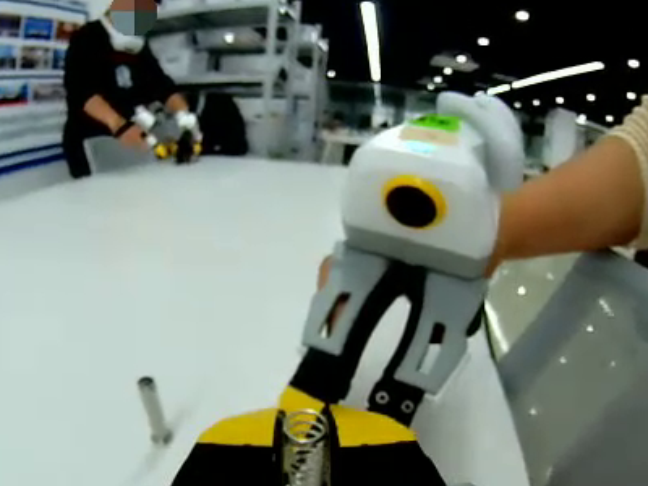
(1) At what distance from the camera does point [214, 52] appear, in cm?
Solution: 338.1 cm, roughly.
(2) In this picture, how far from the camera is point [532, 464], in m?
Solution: That's 0.200 m.
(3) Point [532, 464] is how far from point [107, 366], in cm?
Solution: I get 37.5 cm.
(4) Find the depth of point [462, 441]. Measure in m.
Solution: Maybe 0.220 m.
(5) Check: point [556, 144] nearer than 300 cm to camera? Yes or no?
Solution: no
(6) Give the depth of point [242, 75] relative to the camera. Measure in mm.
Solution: It's about 2009 mm away.
